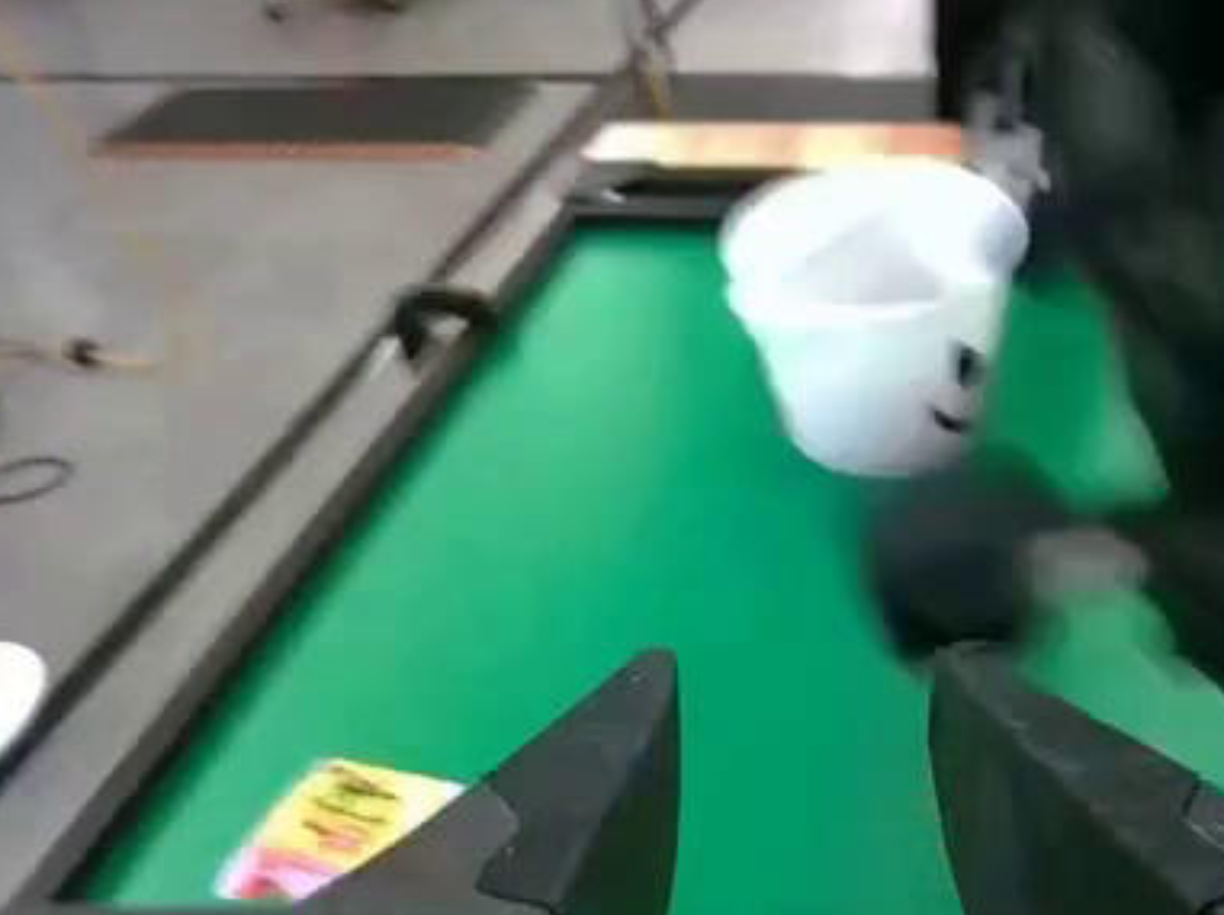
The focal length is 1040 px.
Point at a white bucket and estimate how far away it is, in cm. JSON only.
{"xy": [872, 245], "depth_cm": 58.5}
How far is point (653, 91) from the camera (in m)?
1.216
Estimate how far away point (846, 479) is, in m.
0.562
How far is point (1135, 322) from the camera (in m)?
0.222
